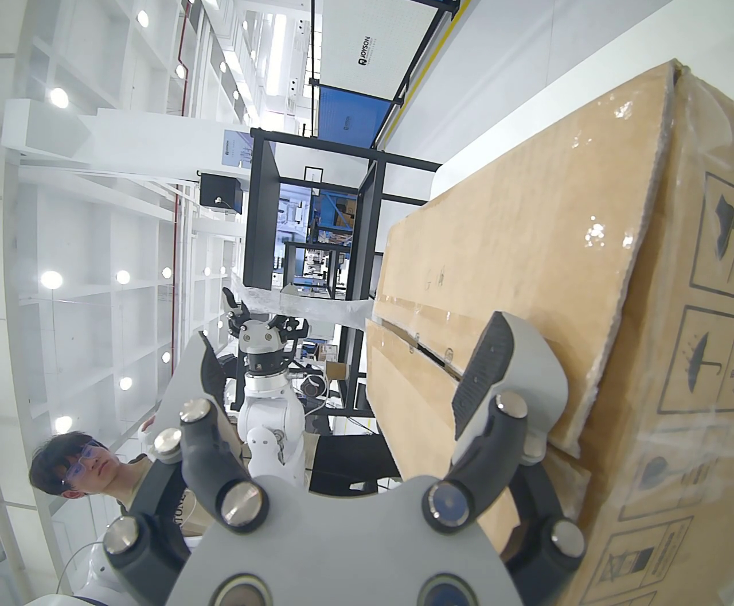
front-most of point x=99, y=250, point x=607, y=524 - point x=607, y=524
point x=88, y=211 camera range - 3303 mm
distance between point x=88, y=211 and point x=507, y=343 - 4811 mm
point x=192, y=71/point x=611, y=494 closer to camera - point x=611, y=494
camera range to point x=563, y=402 - 76 mm
lens-to-point x=507, y=343 distance - 86 mm
estimated 3D distance, point x=607, y=524 to point x=611, y=494 - 12 mm
